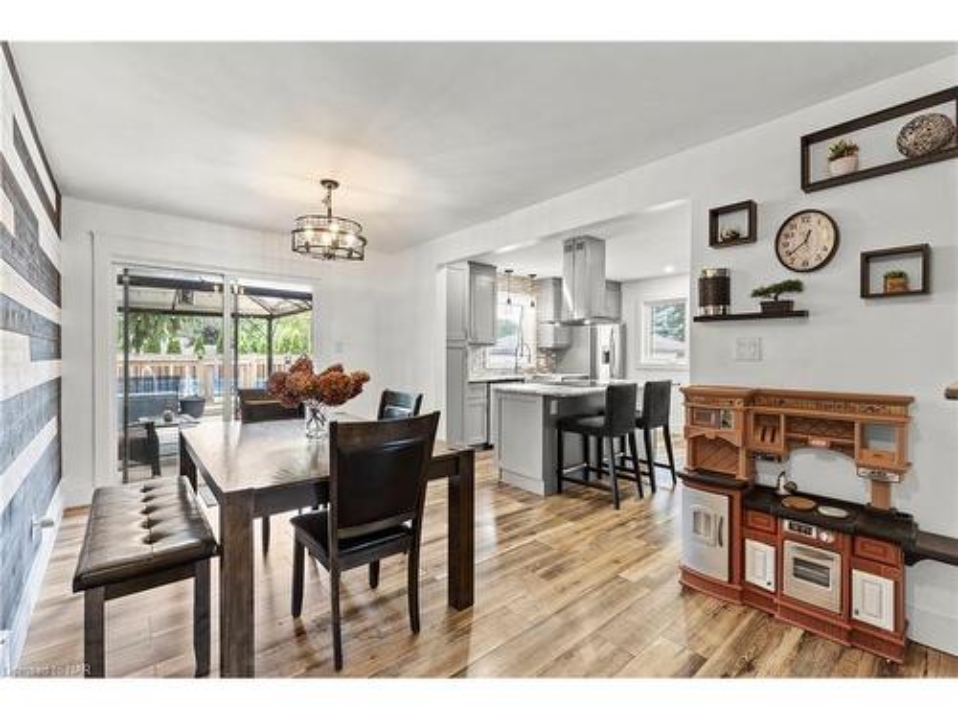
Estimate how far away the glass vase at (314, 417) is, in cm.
236.9
